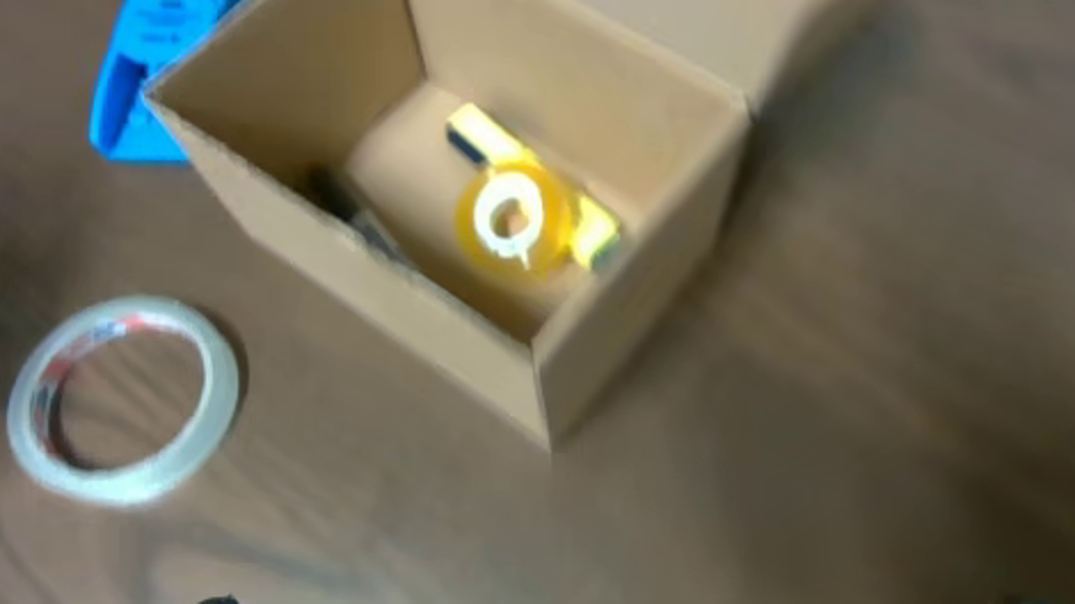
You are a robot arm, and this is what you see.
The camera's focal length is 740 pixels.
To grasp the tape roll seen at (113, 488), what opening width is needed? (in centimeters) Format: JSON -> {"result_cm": 10}
